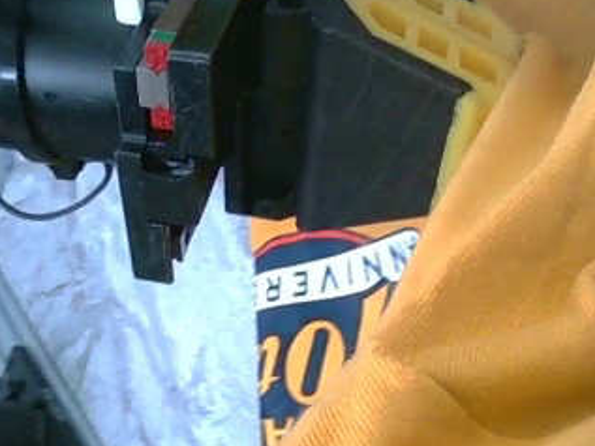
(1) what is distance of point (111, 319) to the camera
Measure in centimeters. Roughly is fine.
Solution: 48 cm
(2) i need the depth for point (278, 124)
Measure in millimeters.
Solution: 180 mm
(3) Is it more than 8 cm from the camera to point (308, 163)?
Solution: yes
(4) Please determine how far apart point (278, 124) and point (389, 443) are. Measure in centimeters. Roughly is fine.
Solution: 11 cm
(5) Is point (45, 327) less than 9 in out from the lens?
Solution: no
